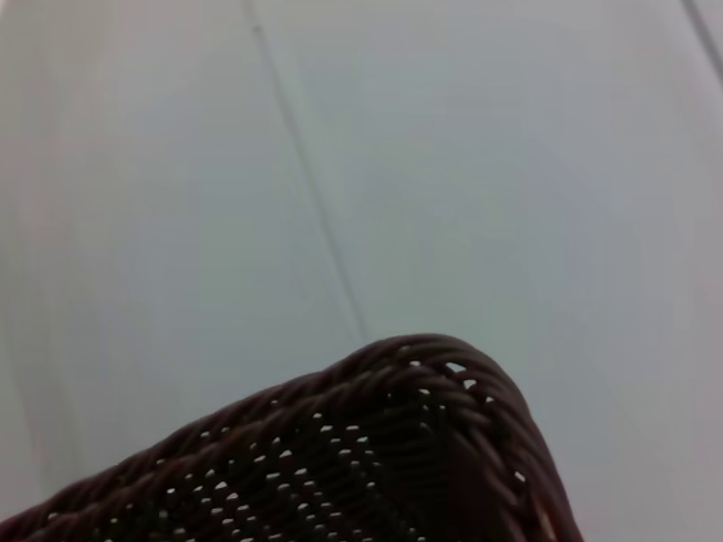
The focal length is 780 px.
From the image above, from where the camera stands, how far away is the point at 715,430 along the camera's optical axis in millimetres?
511

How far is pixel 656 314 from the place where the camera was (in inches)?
21.13

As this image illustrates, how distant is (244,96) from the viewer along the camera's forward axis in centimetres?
86.8

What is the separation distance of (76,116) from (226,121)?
15.62 inches

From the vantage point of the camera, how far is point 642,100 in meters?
0.538

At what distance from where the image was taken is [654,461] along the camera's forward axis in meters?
0.540

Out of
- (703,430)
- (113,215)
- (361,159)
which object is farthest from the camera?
(113,215)

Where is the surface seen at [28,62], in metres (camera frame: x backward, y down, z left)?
(-1.304, -0.343, 0.546)

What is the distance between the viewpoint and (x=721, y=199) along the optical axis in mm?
505

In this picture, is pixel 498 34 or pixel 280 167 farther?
pixel 280 167

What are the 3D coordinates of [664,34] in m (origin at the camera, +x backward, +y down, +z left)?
(-0.524, -0.159, -0.203)

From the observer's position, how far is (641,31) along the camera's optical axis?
0.535m

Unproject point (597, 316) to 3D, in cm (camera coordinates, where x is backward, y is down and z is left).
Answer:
(-57.0, 3.4, -17.4)

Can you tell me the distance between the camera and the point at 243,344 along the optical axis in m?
0.891

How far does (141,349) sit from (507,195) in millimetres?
630

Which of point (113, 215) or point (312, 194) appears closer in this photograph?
point (312, 194)

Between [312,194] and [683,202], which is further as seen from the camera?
[312,194]

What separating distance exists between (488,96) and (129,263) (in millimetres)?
632

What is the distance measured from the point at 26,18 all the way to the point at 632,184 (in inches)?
43.83

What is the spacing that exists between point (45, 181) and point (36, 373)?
32.7 cm

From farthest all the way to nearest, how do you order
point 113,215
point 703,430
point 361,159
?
point 113,215 → point 361,159 → point 703,430

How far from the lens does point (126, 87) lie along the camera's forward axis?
3.484 feet

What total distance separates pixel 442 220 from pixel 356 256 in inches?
4.45
